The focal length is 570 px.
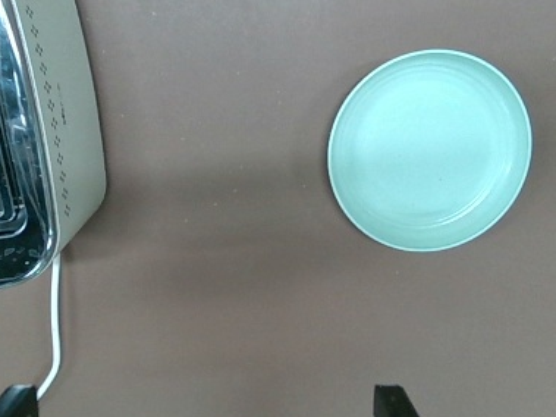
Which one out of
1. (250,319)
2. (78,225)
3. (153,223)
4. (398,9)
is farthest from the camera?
(250,319)

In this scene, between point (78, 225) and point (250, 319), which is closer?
point (78, 225)

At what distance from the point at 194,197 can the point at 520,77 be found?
345 mm

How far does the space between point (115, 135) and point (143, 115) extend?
0.035 m

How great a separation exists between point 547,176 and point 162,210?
39.8 cm

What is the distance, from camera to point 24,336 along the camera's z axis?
60.4 cm

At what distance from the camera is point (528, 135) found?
563 mm

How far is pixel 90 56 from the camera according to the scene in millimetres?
530

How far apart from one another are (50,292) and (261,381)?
24.9cm

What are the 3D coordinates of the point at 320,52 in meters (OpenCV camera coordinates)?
(0.040, -0.151, 0.547)

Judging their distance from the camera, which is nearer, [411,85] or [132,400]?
[411,85]

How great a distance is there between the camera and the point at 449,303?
0.630 m

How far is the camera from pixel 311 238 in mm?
598

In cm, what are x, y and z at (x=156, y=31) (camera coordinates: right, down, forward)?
(-11.7, -16.9, 52.9)

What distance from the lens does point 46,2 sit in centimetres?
41.8

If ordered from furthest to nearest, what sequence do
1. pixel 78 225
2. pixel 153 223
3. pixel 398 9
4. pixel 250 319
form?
1. pixel 250 319
2. pixel 153 223
3. pixel 398 9
4. pixel 78 225

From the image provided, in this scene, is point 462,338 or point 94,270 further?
point 462,338

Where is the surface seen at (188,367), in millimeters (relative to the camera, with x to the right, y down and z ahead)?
(-99, 175, 628)

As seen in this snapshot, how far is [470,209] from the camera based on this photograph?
594 mm

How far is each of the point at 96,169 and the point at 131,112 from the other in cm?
7.2

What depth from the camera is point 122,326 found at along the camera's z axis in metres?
0.609

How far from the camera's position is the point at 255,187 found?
578mm

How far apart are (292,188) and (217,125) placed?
9.9cm
